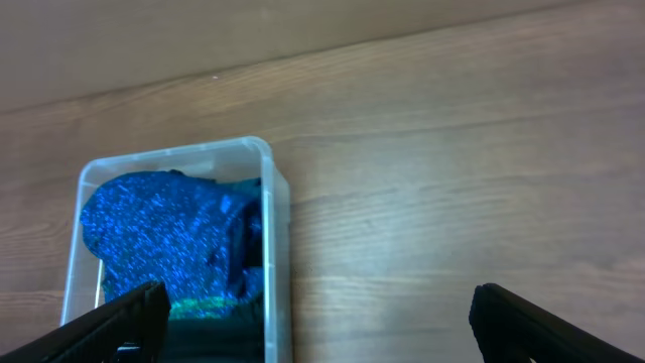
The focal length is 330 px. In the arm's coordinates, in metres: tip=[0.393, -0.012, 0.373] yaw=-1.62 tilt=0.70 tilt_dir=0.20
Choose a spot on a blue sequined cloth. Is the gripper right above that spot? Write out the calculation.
Blue sequined cloth: pixel (173, 223)
Going straight down, the gripper lands at: (375, 270)
Offset right in the image ~ -0.219 m
Offset up in the image ~ 0.052 m
Image right, in the arm's axes = (cos(yaw), sin(yaw)) = (cos(-1.62), sin(-1.62)) = (-0.049, -0.999)
Image up, in the arm's axes = (-sin(yaw), cos(yaw)) = (0.999, -0.049)
Move = offset right * image right + offset up * image up = -0.219 * (-0.049, -0.999) + 0.052 * (0.999, -0.049) = (0.063, 0.216) m
Target = tip + move = (0.393, -0.012) + (0.063, 0.216) = (0.456, 0.204) m
Length of the move = sqrt(0.063**2 + 0.216**2) = 0.225 m
Lined up (within 0.02 m)? 0.225 >= 0.02, so no
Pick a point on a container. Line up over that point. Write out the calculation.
Container: pixel (236, 159)
Going straight down, the gripper lands at: (375, 270)
Offset right in the image ~ -0.172 m
Offset up in the image ~ 0.141 m
Image right, in the arm's axes = (cos(yaw), sin(yaw)) = (cos(-1.62), sin(-1.62)) = (-0.049, -0.999)
Image up, in the arm's axes = (-sin(yaw), cos(yaw)) = (0.999, -0.049)
Move = offset right * image right + offset up * image up = -0.172 * (-0.049, -0.999) + 0.141 * (0.999, -0.049) = (0.149, 0.165) m
Target = tip + move = (0.393, -0.012) + (0.149, 0.165) = (0.542, 0.153) m
Length of the move = sqrt(0.149**2 + 0.165**2) = 0.222 m
Lined up before moving (within 0.02 m)? 0.222 >= 0.02, so no
